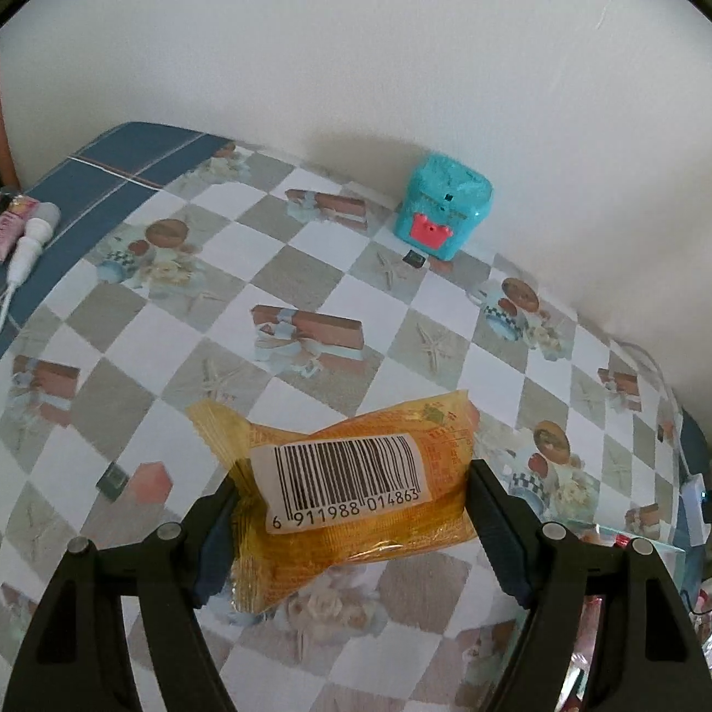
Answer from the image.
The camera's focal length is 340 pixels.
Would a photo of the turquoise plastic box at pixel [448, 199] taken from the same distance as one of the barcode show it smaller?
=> No
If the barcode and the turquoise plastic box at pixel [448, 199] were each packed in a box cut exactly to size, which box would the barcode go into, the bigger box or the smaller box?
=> The smaller box
